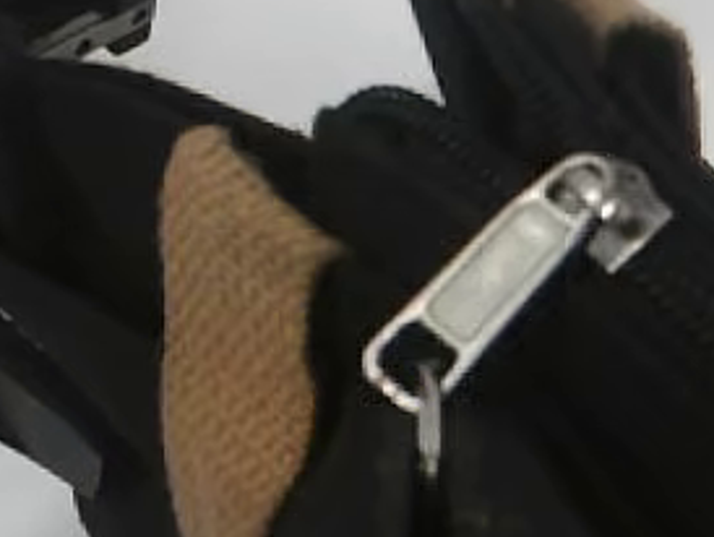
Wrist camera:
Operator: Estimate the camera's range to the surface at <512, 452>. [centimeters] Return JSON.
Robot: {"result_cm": 10.5}
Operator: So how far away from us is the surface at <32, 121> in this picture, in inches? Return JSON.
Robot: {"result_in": 6.4}
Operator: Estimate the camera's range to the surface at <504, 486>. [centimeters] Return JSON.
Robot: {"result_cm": 9.8}
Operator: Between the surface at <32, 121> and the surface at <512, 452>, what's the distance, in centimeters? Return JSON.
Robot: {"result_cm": 8.6}
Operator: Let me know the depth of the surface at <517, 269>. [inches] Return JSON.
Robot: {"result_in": 4.3}
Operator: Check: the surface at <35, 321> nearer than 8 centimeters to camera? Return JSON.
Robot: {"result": false}
